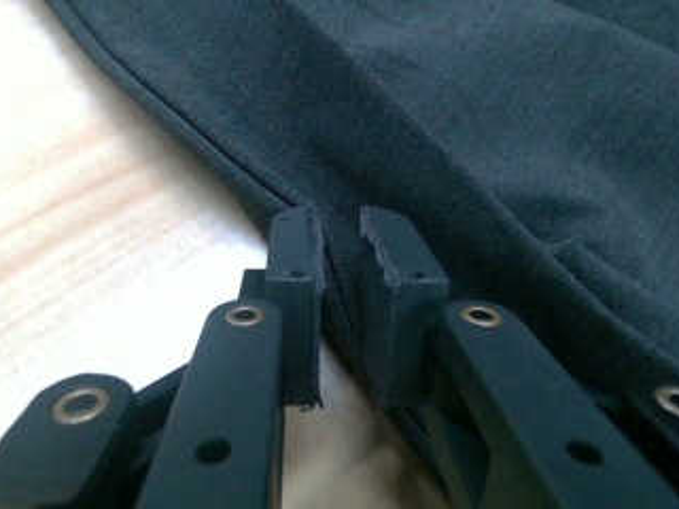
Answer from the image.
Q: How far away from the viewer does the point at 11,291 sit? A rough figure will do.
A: 11 centimetres.
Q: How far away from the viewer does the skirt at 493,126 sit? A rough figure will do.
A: 15 centimetres.
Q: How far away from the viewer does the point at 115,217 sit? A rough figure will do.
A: 12 centimetres.
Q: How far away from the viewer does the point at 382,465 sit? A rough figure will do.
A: 10 centimetres.
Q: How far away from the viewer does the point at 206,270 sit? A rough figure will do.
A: 11 centimetres.
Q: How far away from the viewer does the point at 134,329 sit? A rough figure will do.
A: 11 centimetres.
